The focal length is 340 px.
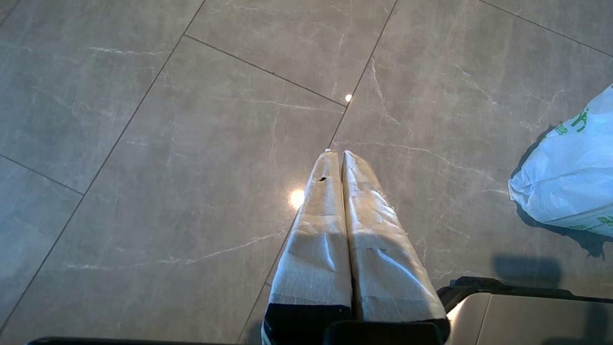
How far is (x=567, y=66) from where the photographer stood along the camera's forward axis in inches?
32.89

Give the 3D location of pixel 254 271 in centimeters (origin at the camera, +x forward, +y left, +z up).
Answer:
(68.8, 10.8, -20.6)

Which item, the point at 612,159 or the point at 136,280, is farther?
the point at 136,280

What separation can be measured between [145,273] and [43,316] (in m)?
0.209

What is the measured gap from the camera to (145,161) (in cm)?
72.8

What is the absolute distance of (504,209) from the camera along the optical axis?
74.6 cm

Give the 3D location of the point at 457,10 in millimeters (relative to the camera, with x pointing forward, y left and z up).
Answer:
(857, -385, 414)

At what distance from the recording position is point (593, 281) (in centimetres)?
72.0

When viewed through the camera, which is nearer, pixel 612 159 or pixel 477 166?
pixel 612 159

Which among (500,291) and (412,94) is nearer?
(500,291)

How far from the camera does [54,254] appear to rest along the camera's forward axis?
2.232 feet

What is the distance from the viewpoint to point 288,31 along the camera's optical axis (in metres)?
0.817

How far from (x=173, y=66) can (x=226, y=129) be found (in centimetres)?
20.0

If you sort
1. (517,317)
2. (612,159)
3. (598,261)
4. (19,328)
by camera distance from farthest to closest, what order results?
(598,261)
(19,328)
(612,159)
(517,317)

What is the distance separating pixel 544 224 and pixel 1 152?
1.197 metres

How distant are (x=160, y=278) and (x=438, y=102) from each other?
73.1 cm

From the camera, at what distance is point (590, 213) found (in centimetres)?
61.3

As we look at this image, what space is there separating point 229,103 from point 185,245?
0.328 metres

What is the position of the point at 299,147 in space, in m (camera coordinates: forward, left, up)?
(0.753, 0.017, 0.055)

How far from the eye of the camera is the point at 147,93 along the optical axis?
762 millimetres

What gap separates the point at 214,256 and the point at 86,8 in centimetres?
66.6

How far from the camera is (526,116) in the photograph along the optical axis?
0.800 meters

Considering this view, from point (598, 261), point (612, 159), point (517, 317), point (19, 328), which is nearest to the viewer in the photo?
point (517, 317)
